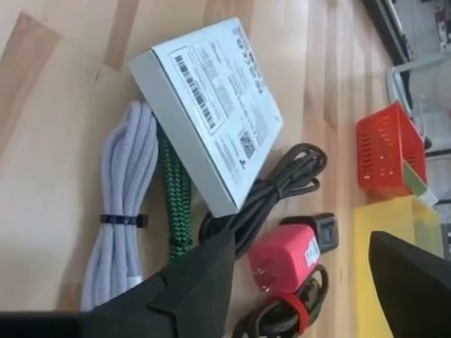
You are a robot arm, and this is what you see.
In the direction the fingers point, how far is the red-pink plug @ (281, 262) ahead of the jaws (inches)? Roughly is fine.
Projected onto the approach axis, the distance from the fingertips to the red-pink plug @ (281, 262) comes to 4 in.
